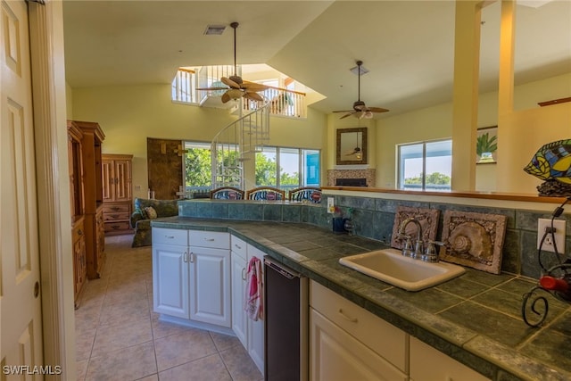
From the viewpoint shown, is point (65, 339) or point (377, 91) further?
point (377, 91)

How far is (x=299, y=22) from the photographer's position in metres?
4.18

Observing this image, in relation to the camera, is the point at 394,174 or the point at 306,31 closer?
the point at 306,31

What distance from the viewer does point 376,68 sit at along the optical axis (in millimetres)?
5164

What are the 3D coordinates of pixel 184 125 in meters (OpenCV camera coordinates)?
(-2.54, -1.63, 6.68)

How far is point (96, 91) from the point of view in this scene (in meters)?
5.84

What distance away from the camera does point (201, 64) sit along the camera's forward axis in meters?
5.47

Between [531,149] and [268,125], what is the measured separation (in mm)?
4513

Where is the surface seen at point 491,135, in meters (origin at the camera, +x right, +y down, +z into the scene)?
(4.18, -1.12, 5.41)

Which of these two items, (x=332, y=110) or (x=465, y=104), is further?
(x=332, y=110)

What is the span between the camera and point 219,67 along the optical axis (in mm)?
6941

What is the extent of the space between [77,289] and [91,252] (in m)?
0.69

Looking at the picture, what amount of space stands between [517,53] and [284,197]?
4334 millimetres

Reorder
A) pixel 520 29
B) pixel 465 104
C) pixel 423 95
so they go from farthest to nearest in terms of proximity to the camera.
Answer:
pixel 423 95
pixel 520 29
pixel 465 104

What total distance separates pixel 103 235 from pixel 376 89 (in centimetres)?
614

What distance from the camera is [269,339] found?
153cm

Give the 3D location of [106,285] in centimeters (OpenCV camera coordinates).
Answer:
(-213, 113, 317)

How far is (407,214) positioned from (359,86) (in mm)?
4928

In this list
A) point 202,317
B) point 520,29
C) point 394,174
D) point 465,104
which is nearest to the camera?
point 202,317

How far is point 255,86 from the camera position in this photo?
4.48 m

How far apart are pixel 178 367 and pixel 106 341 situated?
735mm

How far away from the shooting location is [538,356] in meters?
0.62

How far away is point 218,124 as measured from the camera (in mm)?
7047
